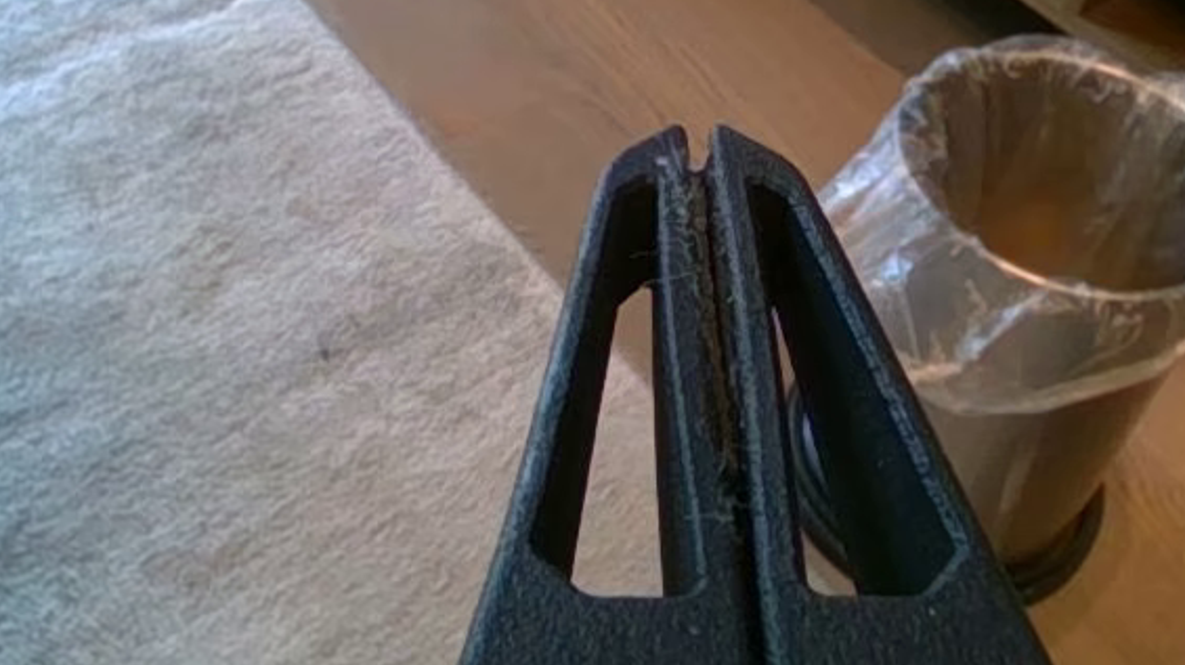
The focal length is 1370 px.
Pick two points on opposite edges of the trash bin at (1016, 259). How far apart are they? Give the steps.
Actual size ≈ 19.4 cm
Edge pixels: (858, 155), (1174, 362)
Size in the image = √((1174 - 858)² + (362 - 155)²) = 378 px
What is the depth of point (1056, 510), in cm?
86.2
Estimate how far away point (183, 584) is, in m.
0.884
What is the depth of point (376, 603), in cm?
88.5
